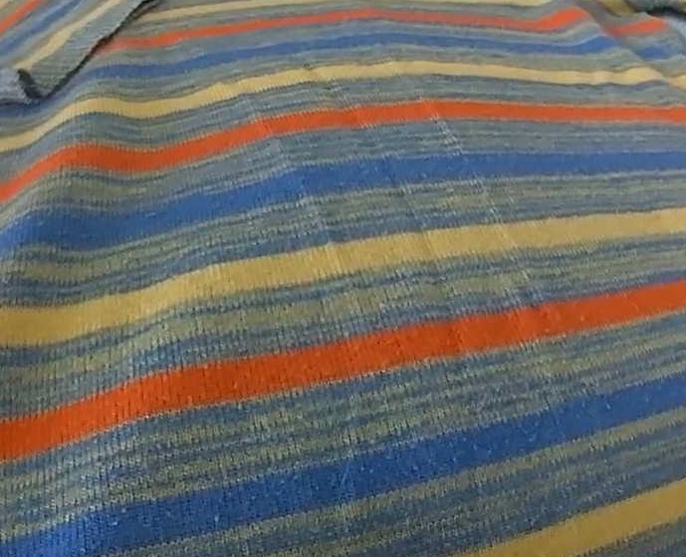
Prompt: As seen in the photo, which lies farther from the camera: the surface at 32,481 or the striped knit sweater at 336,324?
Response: It's the striped knit sweater at 336,324.

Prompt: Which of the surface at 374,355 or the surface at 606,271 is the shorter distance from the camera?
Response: The surface at 374,355 is nearer the lens.

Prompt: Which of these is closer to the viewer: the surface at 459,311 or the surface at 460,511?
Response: That would be the surface at 460,511.

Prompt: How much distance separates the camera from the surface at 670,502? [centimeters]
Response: The surface at 670,502 sits about 12.5 cm away.

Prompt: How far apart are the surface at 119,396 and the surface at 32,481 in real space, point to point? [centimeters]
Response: Around 2.7 cm, point to point.

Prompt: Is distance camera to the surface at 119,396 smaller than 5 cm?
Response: nope

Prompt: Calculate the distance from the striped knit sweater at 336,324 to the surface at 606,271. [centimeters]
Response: About 8.1 cm apart.

